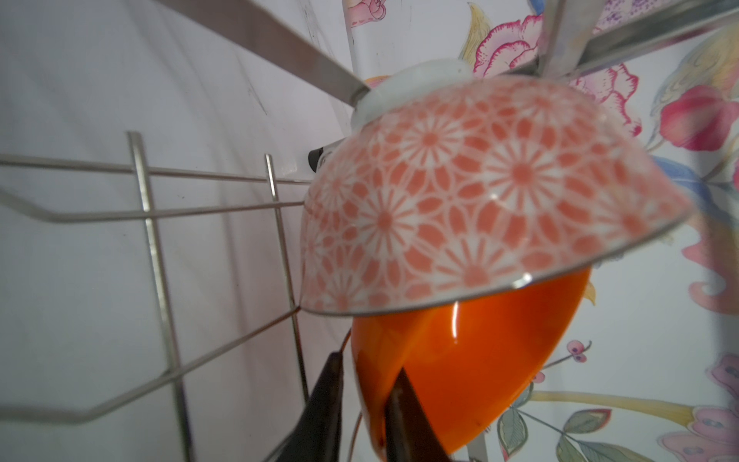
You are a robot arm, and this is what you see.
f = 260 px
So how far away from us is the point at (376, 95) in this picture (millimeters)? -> Around 75 millimeters.
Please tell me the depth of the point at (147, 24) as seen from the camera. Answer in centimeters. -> Around 10.9 centimeters.
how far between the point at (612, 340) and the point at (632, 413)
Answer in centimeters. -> Around 6.0 centimeters.
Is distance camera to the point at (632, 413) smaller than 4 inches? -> No.
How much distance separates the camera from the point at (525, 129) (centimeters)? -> Around 5.1 centimeters.
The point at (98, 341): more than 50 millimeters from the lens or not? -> Yes.
